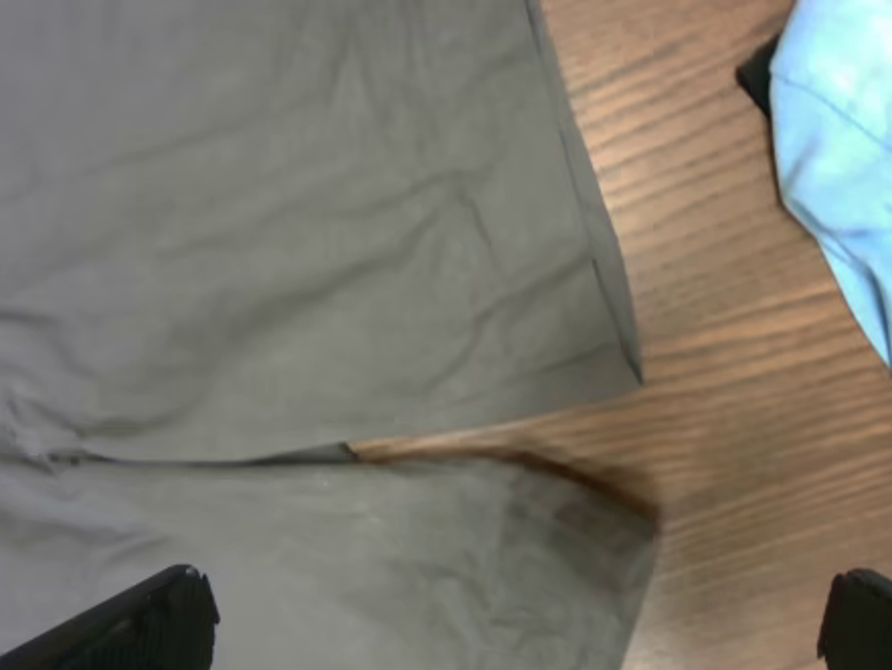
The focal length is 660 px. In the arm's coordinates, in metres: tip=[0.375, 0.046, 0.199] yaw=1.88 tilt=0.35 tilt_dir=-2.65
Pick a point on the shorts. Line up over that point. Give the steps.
Shorts: at (243, 243)
Where the gripper would land: (550, 398)
Gap right in the picture ≈ -0.145 m
Gap up in the picture ≈ 0.071 m
Picture right, in the arm's axes = (cos(yaw), sin(yaw)) = (cos(1.88), sin(1.88)) = (-0.304, 0.953)
Picture up, in the arm's axes = (-sin(yaw), cos(yaw)) = (-0.953, -0.304)
Move = gap right * picture right + gap up * picture up = -0.145 * (-0.304, 0.953) + 0.071 * (-0.953, -0.304) = (-0.024, -0.160) m
Target = tip + move = (0.375, 0.046) + (-0.024, -0.160) = (0.351, -0.114) m
Length of the move = sqrt((-0.024)^2 + (-0.160)^2) = 0.162 m
Already lined up (within 0.02 m)? 0.162 >= 0.02, so no
